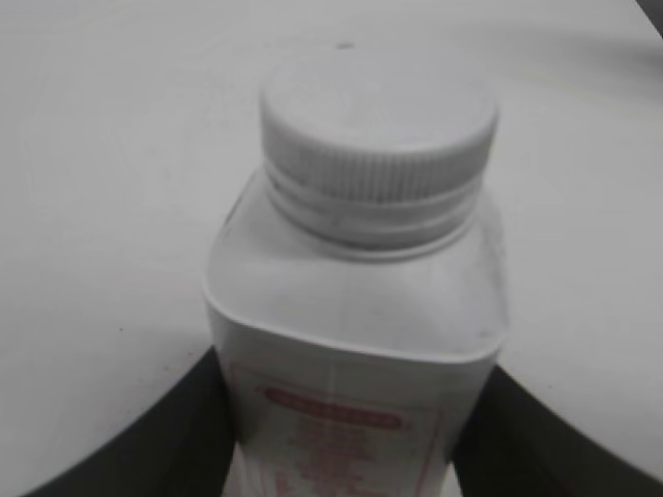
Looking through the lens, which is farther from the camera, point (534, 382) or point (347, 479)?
point (534, 382)

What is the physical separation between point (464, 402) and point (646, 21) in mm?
500

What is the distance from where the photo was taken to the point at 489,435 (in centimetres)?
9.2

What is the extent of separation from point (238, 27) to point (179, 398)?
351mm

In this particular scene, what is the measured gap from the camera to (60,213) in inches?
8.91

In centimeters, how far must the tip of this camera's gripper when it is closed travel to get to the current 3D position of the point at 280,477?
2.7

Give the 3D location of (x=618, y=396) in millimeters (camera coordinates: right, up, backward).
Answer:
(99, -57, -178)

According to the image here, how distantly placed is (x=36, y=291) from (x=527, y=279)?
195 mm

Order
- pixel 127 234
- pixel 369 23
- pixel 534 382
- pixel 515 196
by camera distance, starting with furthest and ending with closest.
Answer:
pixel 369 23 > pixel 515 196 > pixel 127 234 > pixel 534 382

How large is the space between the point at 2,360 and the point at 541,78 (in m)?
0.353

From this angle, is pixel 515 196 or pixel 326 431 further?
pixel 515 196

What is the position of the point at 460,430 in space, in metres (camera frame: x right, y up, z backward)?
(0.026, -0.040, -0.102)

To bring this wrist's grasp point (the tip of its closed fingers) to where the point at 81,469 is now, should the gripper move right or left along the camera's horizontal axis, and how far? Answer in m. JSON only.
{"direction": "left", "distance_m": 0.037}

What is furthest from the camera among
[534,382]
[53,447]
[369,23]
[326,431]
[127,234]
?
[369,23]

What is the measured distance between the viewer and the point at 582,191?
0.265m

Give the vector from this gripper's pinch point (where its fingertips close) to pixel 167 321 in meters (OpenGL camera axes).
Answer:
(-0.063, -0.001, -0.068)

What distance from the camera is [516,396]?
9.2 cm

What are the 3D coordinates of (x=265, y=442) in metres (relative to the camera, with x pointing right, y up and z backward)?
(-0.013, -0.041, -0.099)

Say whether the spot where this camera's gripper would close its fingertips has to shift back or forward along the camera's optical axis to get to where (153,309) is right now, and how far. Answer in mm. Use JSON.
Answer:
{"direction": "forward", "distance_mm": 72}

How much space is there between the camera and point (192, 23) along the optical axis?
15.22 inches

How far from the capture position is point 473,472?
0.101m

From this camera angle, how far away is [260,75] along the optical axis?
0.335 meters

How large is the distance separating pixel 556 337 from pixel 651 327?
0.040 meters

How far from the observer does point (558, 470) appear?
7.1cm

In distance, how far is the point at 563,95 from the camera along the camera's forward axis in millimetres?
343

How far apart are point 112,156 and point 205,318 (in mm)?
117

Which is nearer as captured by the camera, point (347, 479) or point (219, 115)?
point (347, 479)
